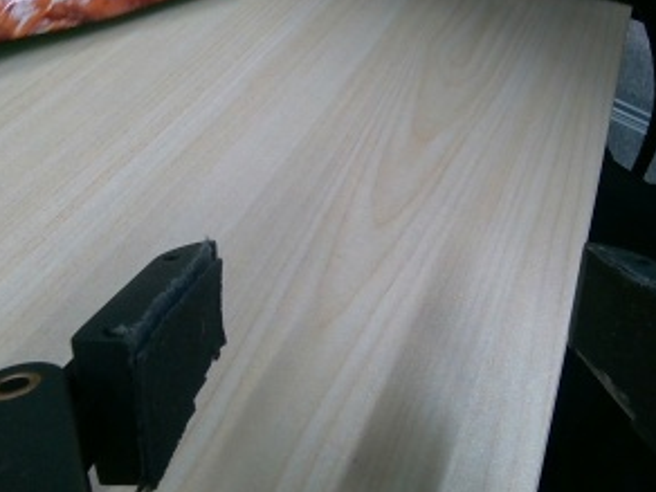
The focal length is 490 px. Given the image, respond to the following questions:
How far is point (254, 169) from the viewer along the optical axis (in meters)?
0.164

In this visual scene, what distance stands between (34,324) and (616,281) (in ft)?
0.439

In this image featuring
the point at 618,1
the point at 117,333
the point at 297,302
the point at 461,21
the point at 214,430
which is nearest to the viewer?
the point at 117,333

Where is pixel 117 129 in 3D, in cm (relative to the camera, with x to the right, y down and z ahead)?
(-6.9, -3.9, 16.4)

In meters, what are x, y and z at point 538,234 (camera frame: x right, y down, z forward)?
(0.073, -0.004, 0.166)

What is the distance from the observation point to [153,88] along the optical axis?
176 mm

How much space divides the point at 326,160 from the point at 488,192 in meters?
0.059

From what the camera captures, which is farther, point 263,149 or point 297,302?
point 263,149

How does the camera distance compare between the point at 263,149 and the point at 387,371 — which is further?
the point at 263,149

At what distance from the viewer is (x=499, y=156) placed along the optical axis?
0.601 ft

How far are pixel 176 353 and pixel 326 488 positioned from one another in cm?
6.3

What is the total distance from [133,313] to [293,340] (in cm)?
6.9

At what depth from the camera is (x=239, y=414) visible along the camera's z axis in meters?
0.124

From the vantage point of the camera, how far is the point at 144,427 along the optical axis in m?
0.067

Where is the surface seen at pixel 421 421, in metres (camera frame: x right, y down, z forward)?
(0.025, 0.046, 0.128)

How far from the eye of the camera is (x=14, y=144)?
0.156 meters

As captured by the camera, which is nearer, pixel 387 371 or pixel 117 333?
pixel 117 333

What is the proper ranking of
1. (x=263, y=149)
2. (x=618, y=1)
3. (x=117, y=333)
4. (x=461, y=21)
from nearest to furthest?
(x=117, y=333), (x=263, y=149), (x=461, y=21), (x=618, y=1)

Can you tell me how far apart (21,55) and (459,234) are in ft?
0.540

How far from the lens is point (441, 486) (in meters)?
0.121

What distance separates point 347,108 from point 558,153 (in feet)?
0.281

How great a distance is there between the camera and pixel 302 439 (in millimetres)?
122

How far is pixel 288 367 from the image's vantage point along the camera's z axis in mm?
131
